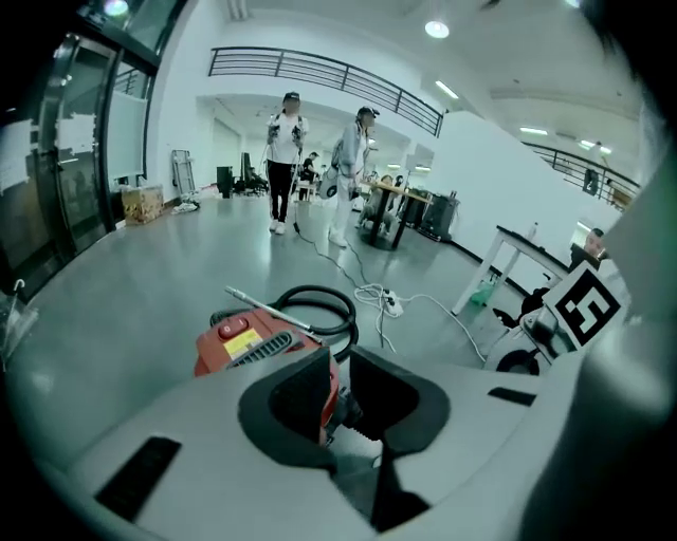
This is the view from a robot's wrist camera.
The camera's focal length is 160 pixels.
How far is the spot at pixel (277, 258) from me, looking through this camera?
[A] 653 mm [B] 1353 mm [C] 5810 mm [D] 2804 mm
[B]
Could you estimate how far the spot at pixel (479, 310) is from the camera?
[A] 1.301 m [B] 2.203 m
[A]
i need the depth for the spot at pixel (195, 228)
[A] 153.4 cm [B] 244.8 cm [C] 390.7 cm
[A]
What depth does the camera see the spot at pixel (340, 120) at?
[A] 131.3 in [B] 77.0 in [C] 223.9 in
[A]
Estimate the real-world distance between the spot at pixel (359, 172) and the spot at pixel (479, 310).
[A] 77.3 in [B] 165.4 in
[A]
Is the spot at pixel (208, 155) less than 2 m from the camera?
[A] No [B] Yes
[A]
